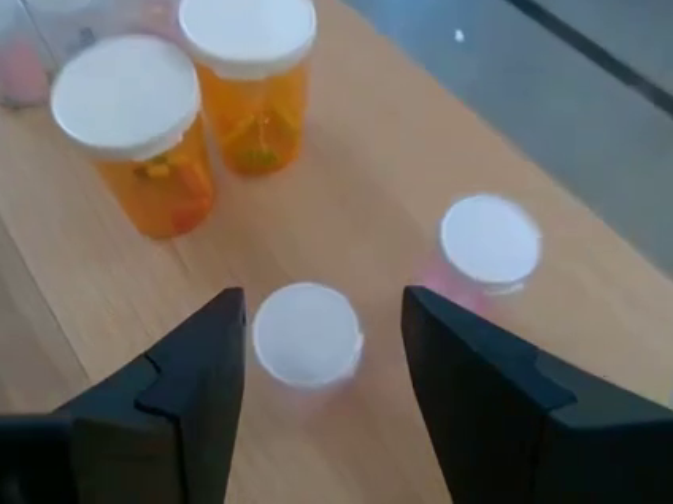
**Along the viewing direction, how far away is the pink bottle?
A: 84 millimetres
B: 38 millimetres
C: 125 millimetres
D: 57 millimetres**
C

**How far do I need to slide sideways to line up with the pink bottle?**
Left: 5 millimetres

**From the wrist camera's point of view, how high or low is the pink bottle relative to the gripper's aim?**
Down: 14 millimetres

